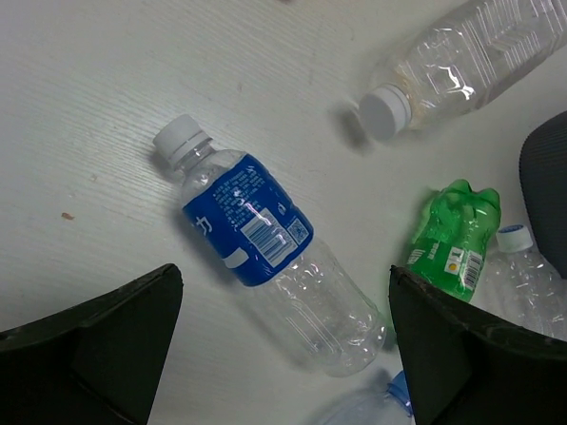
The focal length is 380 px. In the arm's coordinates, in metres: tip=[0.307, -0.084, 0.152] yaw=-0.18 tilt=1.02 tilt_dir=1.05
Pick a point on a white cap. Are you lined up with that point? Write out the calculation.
White cap: at (385, 113)
Going straight down, the gripper lands at: (200, 263)
Error right in the image ≈ 0.127 m
Error up in the image ≈ 0.115 m
Image right, in the arm's axes = (cos(yaw), sin(yaw)) = (cos(-0.18), sin(-0.18)) = (0.984, -0.179)
Image up, in the arm's axes = (-sin(yaw), cos(yaw)) = (0.179, 0.984)
Move = error right * image right + error up * image up = 0.127 * (0.984, -0.179) + 0.115 * (0.179, 0.984) = (0.146, 0.090) m
Goal = tip + move = (0.307, -0.084) + (0.146, 0.090) = (0.453, 0.006) m
Distance to move = sqrt(0.146^2 + 0.090^2) = 0.172 m
Lined up (within 0.02 m)? 0.172 >= 0.02, so no
